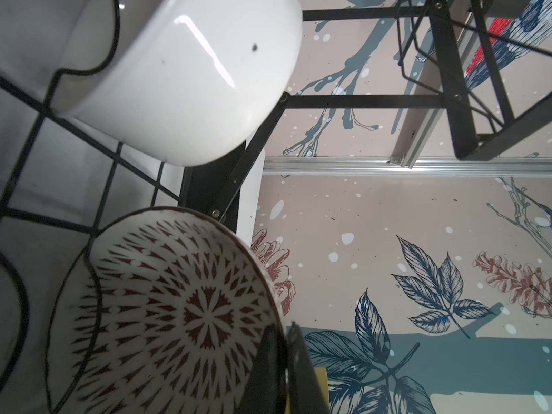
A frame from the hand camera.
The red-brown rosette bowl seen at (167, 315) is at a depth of 0.14 m.
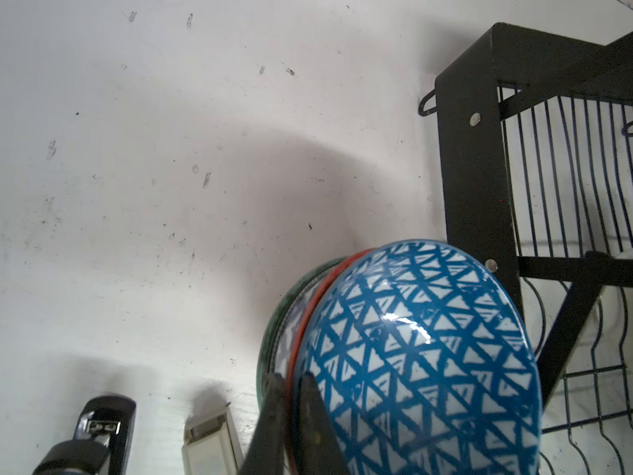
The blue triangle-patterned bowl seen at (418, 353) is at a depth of 0.15 m.
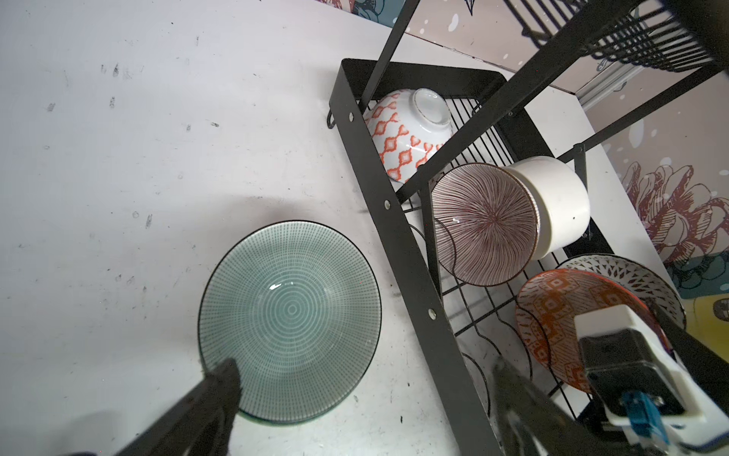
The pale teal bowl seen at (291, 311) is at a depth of 0.20 m.
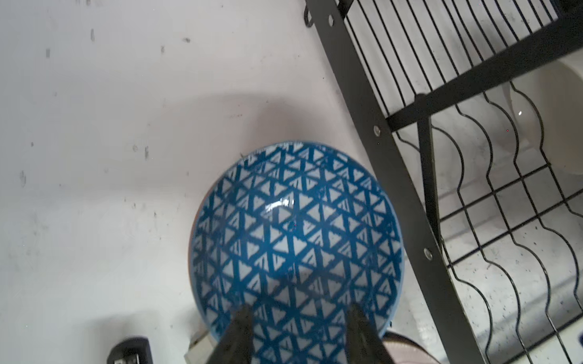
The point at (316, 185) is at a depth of 0.18 m.
